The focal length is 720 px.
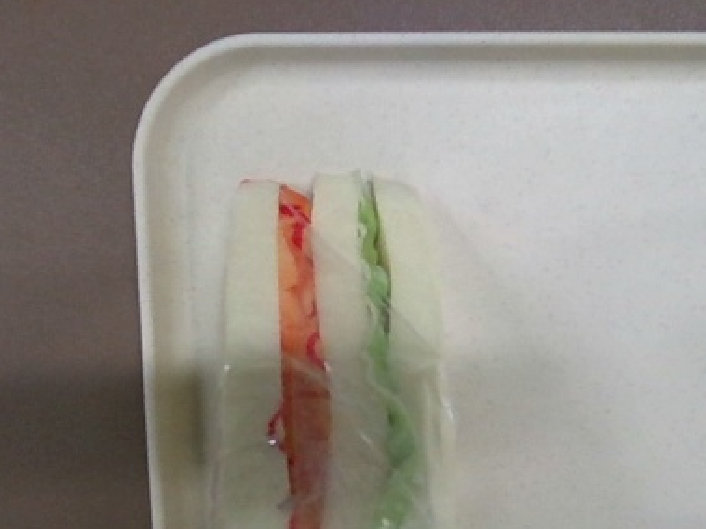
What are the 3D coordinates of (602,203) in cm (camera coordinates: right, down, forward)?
(6.8, -1.7, 19.4)

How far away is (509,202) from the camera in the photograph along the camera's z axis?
0.20 m

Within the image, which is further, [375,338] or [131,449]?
[131,449]

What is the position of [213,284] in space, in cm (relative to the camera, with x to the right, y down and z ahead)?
(-3.8, 0.6, 20.5)

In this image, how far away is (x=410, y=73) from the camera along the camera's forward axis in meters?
0.20

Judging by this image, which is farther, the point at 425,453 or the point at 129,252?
the point at 129,252

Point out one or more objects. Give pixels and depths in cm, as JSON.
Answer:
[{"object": "sandwich", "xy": [332, 481], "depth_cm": 13.3}]

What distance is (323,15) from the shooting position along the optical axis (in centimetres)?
20.4

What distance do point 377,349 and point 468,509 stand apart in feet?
0.27

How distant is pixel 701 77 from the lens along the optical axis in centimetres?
19.1

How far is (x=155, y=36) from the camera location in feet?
0.69

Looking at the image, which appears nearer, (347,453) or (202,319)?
(347,453)

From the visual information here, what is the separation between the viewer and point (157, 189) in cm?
20.7

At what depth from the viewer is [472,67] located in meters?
0.20

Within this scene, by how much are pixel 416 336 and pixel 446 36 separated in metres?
0.09

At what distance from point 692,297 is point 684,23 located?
74 millimetres

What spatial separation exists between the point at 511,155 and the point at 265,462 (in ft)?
0.36

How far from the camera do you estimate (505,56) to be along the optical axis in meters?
0.20
